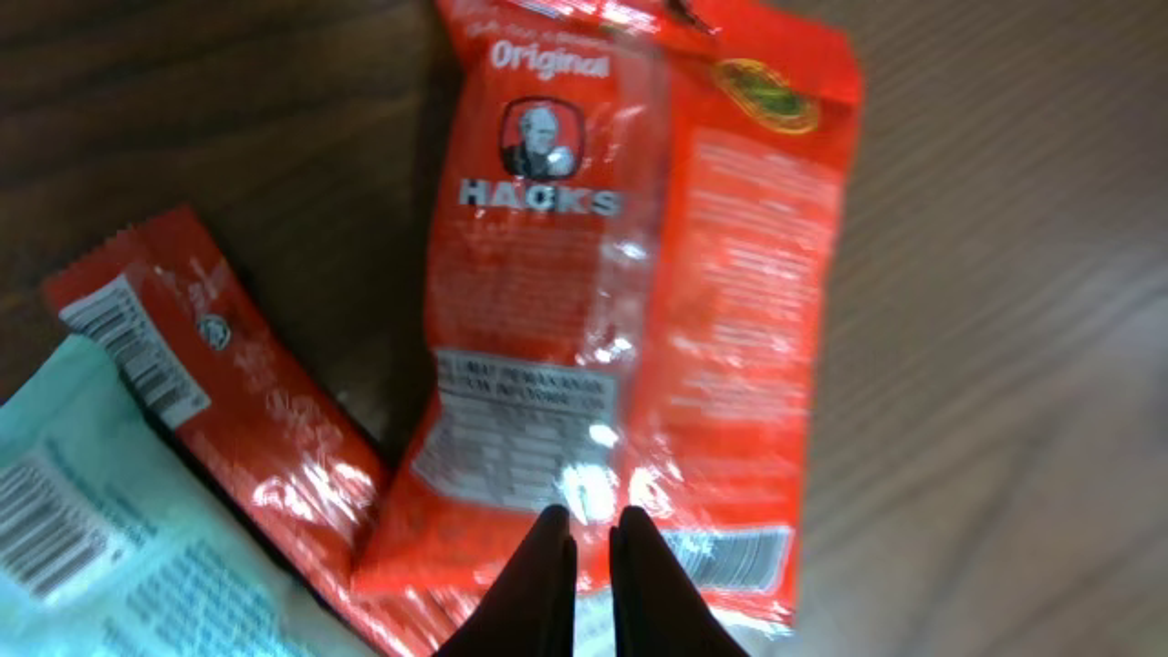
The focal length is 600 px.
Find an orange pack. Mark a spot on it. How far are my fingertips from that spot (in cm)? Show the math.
Where the fingertips would meet: at (582, 538), depth: about 9.5 cm
Orange pack: at (659, 125), depth: about 12.3 cm
Forward = object depth - fingertip depth = 12.3 - 9.5 = 2.8 cm
Right of the fingertips: about 1.6 cm
Down from the fingertips: about -7.6 cm
Distance = sqrt(forward^2 + right^2 + down^2) = sqrt(2.8^2 + 1.6^2 + (-7.6)^2) = 8.3 cm
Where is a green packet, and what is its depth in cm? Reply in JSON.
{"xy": [139, 577], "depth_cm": 11.5}
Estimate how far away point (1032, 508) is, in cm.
19.8
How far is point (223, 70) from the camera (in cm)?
13.4
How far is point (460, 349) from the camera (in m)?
0.121
